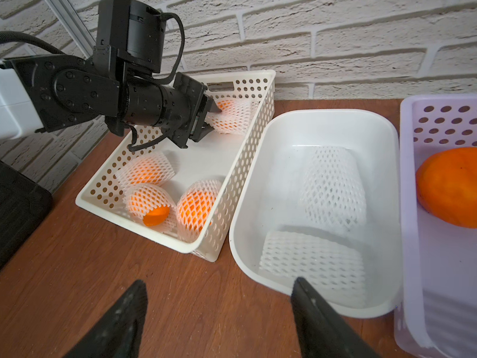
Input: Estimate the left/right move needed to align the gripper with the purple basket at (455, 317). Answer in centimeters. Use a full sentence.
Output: The lateral shift required before the jaws line up with the purple basket at (455, 317) is 22 centimeters to the right.
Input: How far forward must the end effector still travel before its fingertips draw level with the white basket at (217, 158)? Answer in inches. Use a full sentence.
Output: Moving straight along its axis, the tool tip reaches the level of the white basket at (217, 158) after 12 inches.
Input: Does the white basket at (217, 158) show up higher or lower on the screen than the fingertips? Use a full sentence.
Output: In the photo, the white basket at (217, 158) appears higher than the fingertips.
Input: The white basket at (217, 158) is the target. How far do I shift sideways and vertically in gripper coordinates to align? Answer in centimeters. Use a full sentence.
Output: It's 1 centimeter to the left and 6 centimeters down in the gripper's frame.
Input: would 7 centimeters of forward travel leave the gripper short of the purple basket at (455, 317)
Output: nope
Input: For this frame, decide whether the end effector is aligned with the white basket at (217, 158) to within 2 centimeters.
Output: nope
